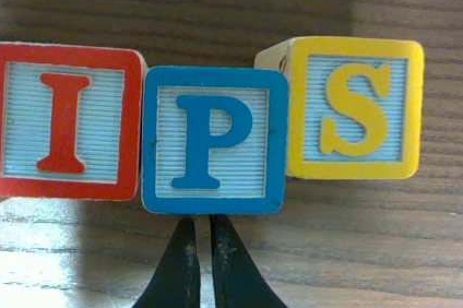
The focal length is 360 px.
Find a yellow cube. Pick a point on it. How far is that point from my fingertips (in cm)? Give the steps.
Where the fingertips would meet: pixel (195, 249), depth ≈ 9.5 cm
Yellow cube: pixel (354, 77), depth ≈ 7.4 cm
Ahead = object depth - fingertip depth = 7.4 - 9.5 = -2.1 cm
Right of the fingertips ≈ 3.3 cm
Down from the fingertips ≈ -4.4 cm
Total distance = sqrt(ahead^2 + right^2 + down^2) = sqrt((-2.1)^2 + 3.3^2 + (-4.4)^2) = 5.9 cm
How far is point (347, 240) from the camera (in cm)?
10.8
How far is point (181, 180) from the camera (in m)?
0.072
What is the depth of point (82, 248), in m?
0.101
